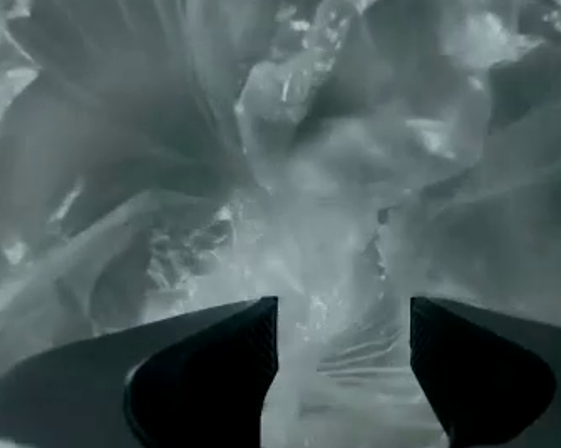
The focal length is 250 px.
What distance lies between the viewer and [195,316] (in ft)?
0.25

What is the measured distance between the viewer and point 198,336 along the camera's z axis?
0.06 m

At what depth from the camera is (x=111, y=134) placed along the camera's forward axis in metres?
0.31

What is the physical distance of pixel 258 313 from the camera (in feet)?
0.29

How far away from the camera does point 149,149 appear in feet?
1.01

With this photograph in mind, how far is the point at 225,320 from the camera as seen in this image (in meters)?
0.07

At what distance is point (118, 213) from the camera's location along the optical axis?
0.30m

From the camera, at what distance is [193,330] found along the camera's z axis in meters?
0.07
